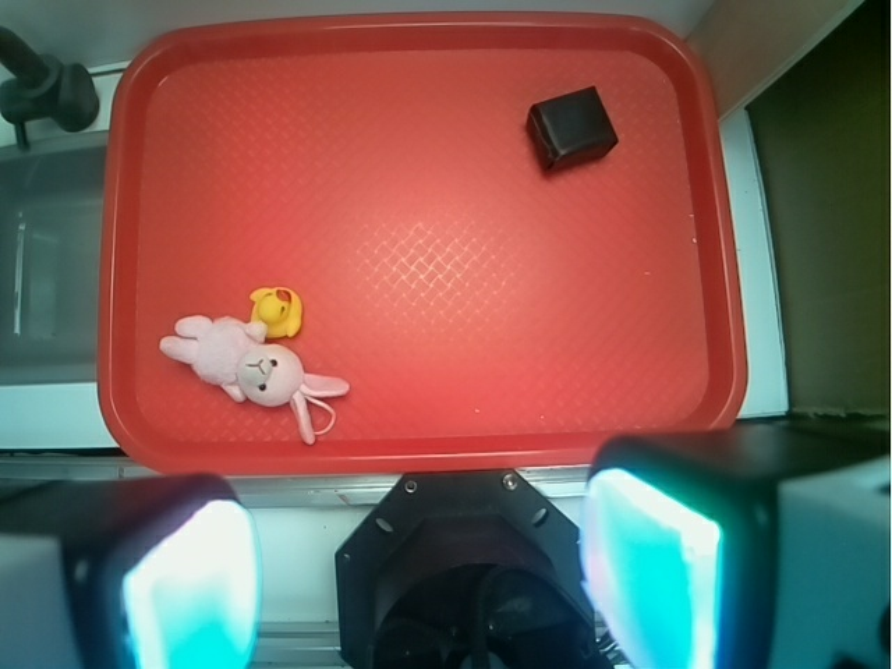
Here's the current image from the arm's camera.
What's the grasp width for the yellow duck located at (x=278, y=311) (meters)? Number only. 0.030
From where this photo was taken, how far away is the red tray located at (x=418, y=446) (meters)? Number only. 0.281
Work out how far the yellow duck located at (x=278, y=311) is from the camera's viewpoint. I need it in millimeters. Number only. 272
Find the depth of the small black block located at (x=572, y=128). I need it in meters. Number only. 0.295
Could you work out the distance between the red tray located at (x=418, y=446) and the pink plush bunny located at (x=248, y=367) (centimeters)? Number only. 11.1
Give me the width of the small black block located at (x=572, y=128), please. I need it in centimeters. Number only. 5.2
